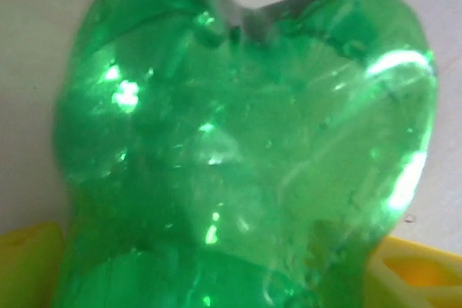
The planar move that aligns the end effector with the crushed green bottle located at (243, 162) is 0.4 inches to the right and 1.3 inches up.
